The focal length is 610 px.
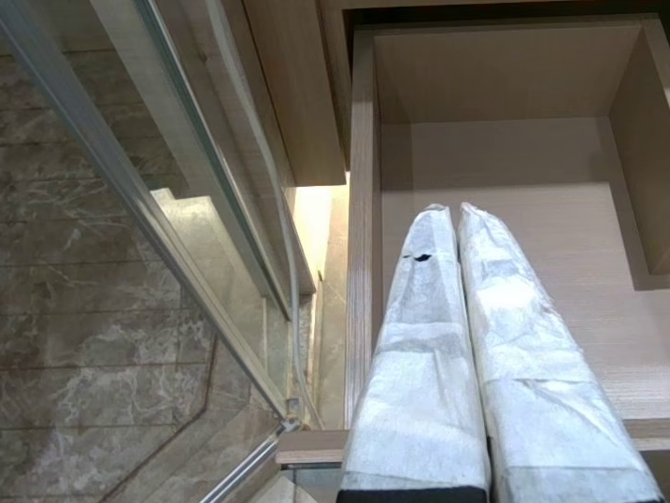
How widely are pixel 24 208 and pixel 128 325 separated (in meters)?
0.287

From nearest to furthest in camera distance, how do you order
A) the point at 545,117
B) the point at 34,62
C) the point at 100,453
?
the point at 34,62
the point at 545,117
the point at 100,453

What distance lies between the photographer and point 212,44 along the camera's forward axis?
1.588 feet

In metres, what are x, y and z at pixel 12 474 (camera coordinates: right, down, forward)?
(-0.371, 0.260, 0.751)

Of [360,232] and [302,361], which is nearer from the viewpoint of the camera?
[360,232]

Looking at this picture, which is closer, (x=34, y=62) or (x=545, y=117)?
(x=34, y=62)

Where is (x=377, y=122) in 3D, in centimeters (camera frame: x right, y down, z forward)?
(4.1, -12.0, 57.0)

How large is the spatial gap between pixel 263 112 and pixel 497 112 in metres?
0.249

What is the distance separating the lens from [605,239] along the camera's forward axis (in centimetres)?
56.0

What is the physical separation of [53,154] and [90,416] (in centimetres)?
46.5

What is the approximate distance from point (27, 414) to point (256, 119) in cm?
50.3

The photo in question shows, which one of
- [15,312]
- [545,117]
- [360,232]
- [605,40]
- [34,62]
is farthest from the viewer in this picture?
[15,312]

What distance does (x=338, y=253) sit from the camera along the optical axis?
0.880 m

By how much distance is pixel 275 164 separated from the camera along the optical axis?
2.012ft

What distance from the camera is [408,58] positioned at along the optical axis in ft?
1.914

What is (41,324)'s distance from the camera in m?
0.862

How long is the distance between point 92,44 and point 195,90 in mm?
147

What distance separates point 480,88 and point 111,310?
0.568 metres

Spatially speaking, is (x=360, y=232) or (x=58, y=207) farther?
(x=58, y=207)

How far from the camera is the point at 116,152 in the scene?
0.356 m

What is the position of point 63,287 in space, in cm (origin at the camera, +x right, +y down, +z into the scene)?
(-37.2, 5.1, 89.2)

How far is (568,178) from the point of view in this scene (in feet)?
1.976

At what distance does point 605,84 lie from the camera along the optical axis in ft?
1.957
